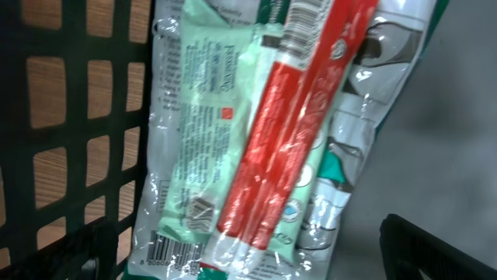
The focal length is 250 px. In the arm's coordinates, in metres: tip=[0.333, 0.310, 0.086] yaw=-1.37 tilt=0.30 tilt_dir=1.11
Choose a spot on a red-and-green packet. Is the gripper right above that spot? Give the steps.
Red-and-green packet: at (272, 156)
Going straight down, the gripper lands at: (260, 197)
Error right in the picture ≈ 0.004 m
Error up in the picture ≈ 0.021 m
Picture right, in the arm's axes = (cos(yaw), sin(yaw)) = (cos(-1.37), sin(-1.37)) = (0.199, -0.980)
Picture up, in the arm's axes = (-sin(yaw), cos(yaw)) = (0.980, 0.199)
Move = error right × picture right + error up × picture up = 0.004 × (0.199, -0.980) + 0.021 × (0.980, 0.199) = (0.021, 0.000) m
Target = tip + move = (0.333, 0.310) + (0.021, 0.000) = (0.354, 0.310) m
Distance to move = √(0.021² + 0.000²) = 0.021 m
Lined up (within 0.02 m)? 0.021 ≥ 0.02, so no
